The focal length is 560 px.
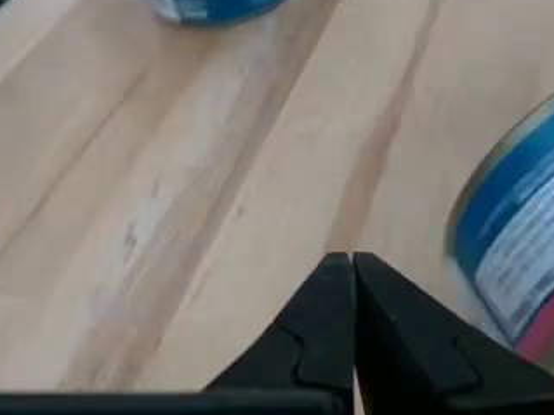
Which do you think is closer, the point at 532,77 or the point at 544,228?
the point at 544,228

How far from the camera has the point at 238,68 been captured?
0.247 meters

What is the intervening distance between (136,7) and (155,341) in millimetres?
185

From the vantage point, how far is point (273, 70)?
243 mm

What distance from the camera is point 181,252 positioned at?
0.195 metres

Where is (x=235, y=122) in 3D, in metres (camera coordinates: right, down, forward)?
(-0.017, -0.035, 0.228)

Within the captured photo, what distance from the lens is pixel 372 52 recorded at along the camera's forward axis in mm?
240

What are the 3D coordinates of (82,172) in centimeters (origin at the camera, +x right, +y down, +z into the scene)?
(-7.7, -1.4, 22.5)

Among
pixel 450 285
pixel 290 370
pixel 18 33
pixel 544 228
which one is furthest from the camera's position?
pixel 18 33

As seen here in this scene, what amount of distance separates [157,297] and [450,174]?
0.109 meters

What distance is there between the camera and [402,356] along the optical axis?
70 millimetres

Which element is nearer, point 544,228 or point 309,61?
point 544,228

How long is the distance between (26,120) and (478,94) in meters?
0.192

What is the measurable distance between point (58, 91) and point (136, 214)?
0.289 feet

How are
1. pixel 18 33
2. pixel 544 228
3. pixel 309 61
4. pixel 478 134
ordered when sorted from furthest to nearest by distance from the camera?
pixel 18 33
pixel 309 61
pixel 478 134
pixel 544 228

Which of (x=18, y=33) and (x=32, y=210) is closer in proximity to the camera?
(x=32, y=210)

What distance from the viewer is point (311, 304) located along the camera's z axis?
0.081 m

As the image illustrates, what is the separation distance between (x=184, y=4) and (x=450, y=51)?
4.73 inches

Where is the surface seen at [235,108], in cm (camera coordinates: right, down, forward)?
(-1.7, -4.1, 23.3)

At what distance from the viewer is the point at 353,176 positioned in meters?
0.203

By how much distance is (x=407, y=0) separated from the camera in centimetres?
25.7

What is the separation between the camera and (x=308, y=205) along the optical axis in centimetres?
19.8

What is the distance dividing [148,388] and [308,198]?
3.17 inches
